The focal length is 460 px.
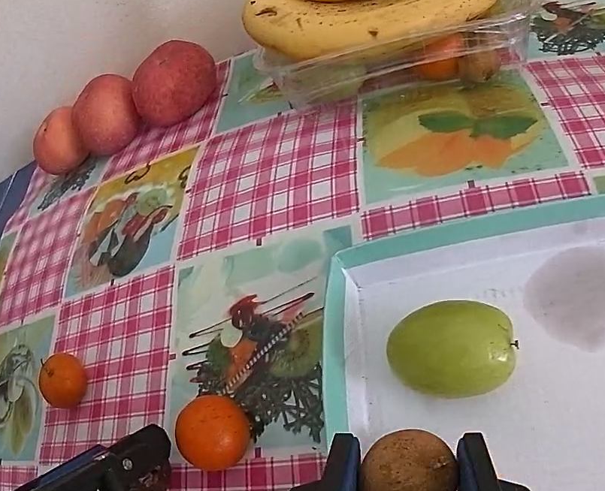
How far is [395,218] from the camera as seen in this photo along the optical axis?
241 millimetres

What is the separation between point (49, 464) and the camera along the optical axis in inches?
10.07

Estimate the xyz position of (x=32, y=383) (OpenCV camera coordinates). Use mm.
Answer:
(-216, 93, 305)

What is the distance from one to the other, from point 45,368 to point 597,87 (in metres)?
0.40

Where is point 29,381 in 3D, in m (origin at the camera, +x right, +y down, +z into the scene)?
(-0.221, 0.092, 0.308)

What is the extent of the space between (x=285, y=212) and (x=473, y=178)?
108 mm

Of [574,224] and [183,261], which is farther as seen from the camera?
[183,261]

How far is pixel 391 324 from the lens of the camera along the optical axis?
209mm

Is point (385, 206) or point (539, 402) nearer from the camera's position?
point (539, 402)

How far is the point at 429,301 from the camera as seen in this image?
207 mm

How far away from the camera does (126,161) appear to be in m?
0.41

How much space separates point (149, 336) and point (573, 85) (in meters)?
0.32

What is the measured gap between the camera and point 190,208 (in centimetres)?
31.7

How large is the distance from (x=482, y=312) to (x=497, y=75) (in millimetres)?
202

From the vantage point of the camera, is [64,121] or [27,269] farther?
[64,121]

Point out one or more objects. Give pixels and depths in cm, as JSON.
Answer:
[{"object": "white tray", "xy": [340, 354], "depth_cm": 19.1}, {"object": "round brown fruit", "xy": [409, 478], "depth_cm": 9.4}]

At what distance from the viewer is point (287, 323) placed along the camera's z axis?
23.7 cm

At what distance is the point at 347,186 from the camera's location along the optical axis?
0.26 meters
